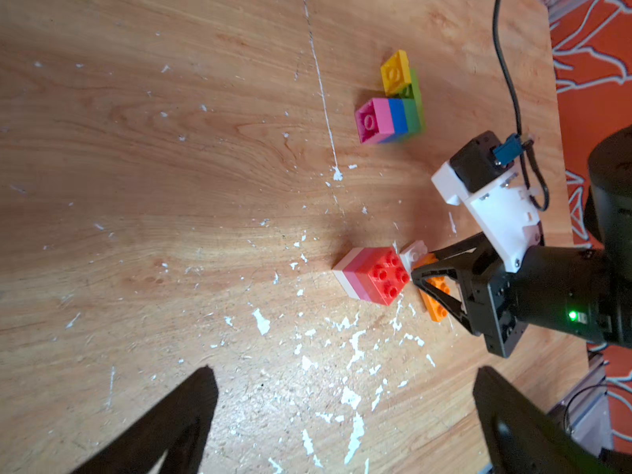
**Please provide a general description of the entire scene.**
A worn wooden surface with scratches and pale chipped patches holds several colourful toy bricks, some of them joined together. On the right, a black robotic arm with a white mount and cables reaches toward the bricks with its gripper. An orange-red area with pale line patterns is visible beyond the edge of the surface.

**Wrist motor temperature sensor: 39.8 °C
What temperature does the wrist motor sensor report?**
39.8 °C

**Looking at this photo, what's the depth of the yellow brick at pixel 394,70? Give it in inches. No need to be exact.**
About 11 in.

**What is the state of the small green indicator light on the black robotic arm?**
It is lit.

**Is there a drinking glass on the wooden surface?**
No, there is not.

